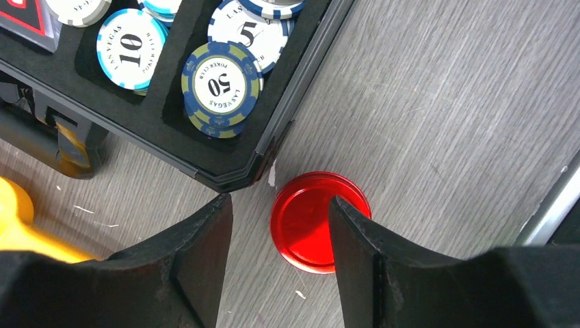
What's the depth of the spot at pixel <412, 123> in this frame? A rough figure will do.
approx. 18 cm

How far off is the spot at pixel <180, 285> from whoever took this picture? A rough figure will do.
approx. 8 cm

Please determine how far apart the spot at pixel <35, 126> and the spot at pixel <180, 285> are. A rough figure will do.
approx. 19 cm

What distance separates the spot at pixel <280, 304> from the camera? A rough figure will do.
approx. 21 cm

Give the range difference of the spot at pixel <70, 257> relative to the spot at pixel <293, 50>. A rough figure will do.
approx. 6 cm

What's the z-distance of the spot at pixel <275, 61> from the camera? A rough figure will do.
approx. 14 cm

